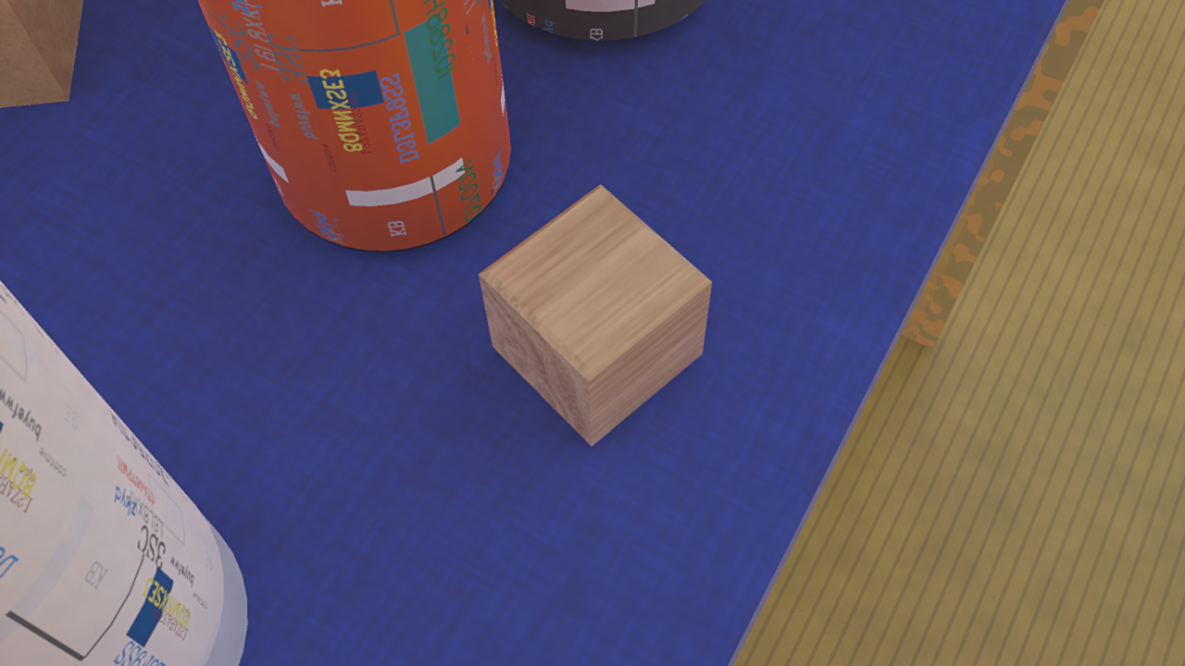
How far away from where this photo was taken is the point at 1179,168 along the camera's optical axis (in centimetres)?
128.8

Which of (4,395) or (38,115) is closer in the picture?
(4,395)

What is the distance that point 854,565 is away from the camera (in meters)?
1.068

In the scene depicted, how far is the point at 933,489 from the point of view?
3.622 ft

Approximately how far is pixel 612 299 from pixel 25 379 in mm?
103

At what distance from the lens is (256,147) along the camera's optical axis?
267 millimetres

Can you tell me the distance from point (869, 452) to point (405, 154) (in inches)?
38.06

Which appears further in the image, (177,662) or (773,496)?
(773,496)

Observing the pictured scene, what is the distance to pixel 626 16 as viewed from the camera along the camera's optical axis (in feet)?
0.876

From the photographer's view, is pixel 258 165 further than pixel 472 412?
Yes

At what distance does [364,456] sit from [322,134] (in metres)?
0.063

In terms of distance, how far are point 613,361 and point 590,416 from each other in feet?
0.051

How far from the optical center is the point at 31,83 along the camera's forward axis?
269 mm

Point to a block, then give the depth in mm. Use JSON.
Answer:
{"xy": [596, 312], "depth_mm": 207}

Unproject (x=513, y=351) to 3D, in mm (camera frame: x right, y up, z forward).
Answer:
(-16, -4, 228)

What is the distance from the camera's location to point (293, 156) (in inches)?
8.77

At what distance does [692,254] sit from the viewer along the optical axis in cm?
25.0

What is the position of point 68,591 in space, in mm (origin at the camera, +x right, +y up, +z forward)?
(-67, -33, 147)
